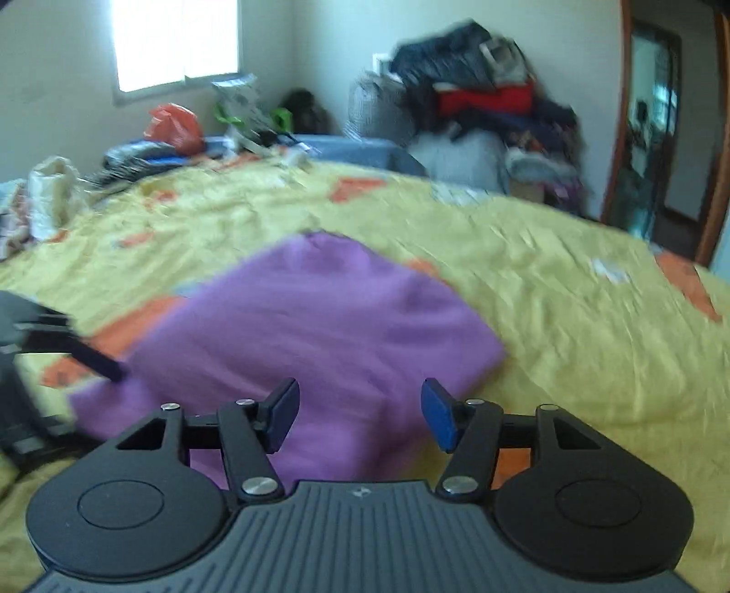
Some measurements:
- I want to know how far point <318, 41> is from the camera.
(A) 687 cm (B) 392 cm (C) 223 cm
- (C)
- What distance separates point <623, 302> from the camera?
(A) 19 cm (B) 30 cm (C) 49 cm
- (B)
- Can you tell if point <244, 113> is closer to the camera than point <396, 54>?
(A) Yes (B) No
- (B)
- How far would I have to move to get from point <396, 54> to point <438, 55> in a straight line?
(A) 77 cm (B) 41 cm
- (B)
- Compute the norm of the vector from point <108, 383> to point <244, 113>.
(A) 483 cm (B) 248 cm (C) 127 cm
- (B)
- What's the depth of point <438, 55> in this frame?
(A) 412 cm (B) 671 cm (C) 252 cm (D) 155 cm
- (D)
